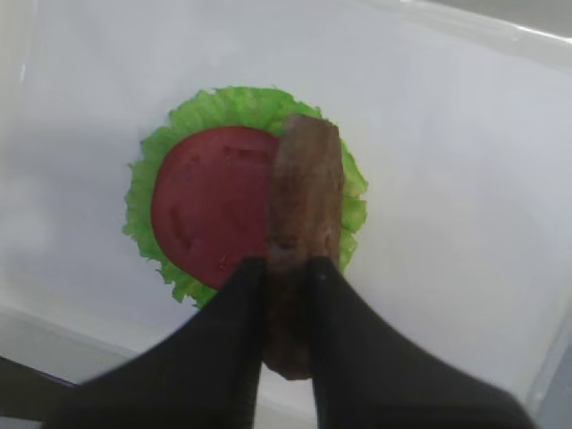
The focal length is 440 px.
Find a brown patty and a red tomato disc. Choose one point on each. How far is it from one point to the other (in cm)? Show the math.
Brown patty: pixel (305, 215), depth ≈ 11.6 cm
Red tomato disc: pixel (210, 208), depth ≈ 21.8 cm
Gap in the image plane ≈ 4.4 cm
Depth gap = 21.8 − 11.6 = 10.2 cm
Total distance = √(gap in the image plane² + depth gap²) = √(4.4² + 10.2²) = 11.1 cm
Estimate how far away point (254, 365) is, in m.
0.097
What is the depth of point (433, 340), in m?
0.234
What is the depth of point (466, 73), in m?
0.209
